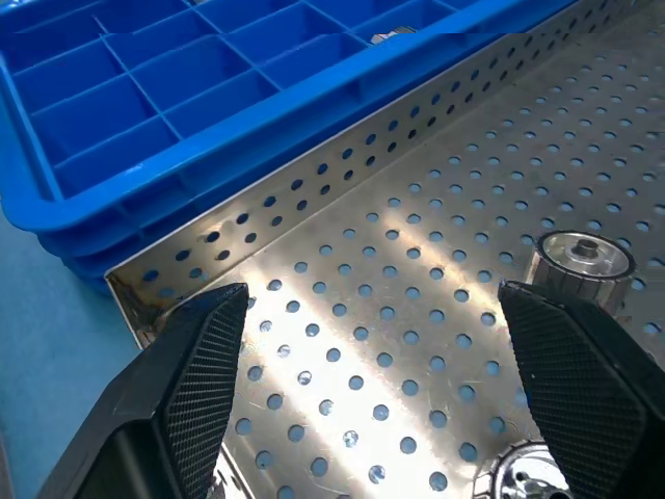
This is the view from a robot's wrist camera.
Input: I need the actual distance from the spot at x=453, y=363 to the spot at x=543, y=427, not the on-screen one. Answer in centimeters.
Output: 9.6 centimetres.
Input: How far from the camera would you say the spot at x=543, y=427 is, in centimeters?
Output: 8.2 centimetres.
Input: I need to know if the spot at x=280, y=207 is closer than 9 centimetres to the camera.
Output: Nope.
Input: The spot at x=214, y=444 and the spot at x=558, y=19: distance, in centimeters?
Output: 31.0 centimetres.
Input: Quick one: the spot at x=214, y=444 nearer the lens than the spot at x=452, y=81?
Output: Yep.
Input: Work out how far the spot at x=453, y=363 is from the camera's viewpoint. Answer in centimeters.
Output: 17.7 centimetres.
Input: Is the spot at x=558, y=19 more than 50 centimetres from where the picture was taken?
Output: Nope.
